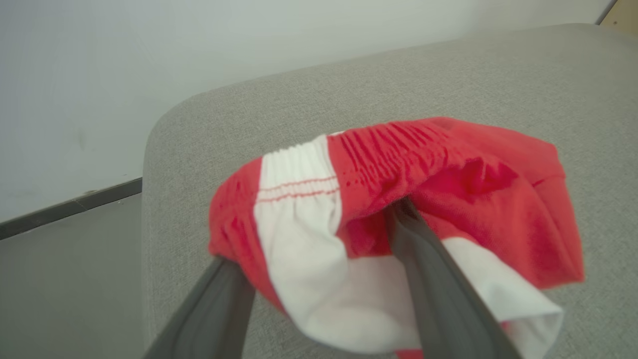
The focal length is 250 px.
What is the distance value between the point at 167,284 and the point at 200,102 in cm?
22.4

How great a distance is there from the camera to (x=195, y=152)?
0.818 ft

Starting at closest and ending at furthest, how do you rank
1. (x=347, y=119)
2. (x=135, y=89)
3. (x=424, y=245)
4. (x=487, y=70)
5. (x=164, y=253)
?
1. (x=424, y=245)
2. (x=164, y=253)
3. (x=347, y=119)
4. (x=487, y=70)
5. (x=135, y=89)

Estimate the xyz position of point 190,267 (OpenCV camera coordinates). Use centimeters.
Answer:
(-9.7, 5.1, 18.1)

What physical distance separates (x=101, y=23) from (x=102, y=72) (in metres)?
0.085

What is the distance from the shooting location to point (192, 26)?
435mm

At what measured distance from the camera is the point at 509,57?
0.320 metres

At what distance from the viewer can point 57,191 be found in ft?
1.809

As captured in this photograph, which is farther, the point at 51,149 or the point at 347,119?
the point at 51,149

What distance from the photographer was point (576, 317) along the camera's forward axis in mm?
151

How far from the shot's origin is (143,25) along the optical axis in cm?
40.4

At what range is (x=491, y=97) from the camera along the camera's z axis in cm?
26.7

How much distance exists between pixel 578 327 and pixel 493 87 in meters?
0.251

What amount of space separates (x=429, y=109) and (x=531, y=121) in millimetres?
109

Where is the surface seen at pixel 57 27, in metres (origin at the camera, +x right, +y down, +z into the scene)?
(-0.416, -0.270, 0.356)

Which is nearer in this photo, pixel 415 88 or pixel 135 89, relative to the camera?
pixel 415 88

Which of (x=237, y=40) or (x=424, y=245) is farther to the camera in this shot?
(x=237, y=40)

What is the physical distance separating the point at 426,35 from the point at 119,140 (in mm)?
756

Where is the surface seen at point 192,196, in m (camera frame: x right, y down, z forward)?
(-0.115, -0.002, 0.218)

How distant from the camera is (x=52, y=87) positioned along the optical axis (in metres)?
0.410

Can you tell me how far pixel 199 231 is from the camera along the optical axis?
19.7 centimetres

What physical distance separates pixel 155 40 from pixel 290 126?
0.381 m

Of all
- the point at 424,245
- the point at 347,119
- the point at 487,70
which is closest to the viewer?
the point at 424,245
